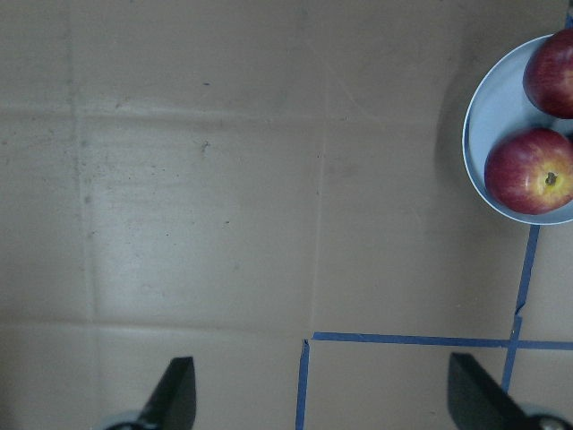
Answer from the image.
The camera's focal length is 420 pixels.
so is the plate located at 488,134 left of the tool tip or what no
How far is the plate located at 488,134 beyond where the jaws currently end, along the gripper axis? about 0.266 metres
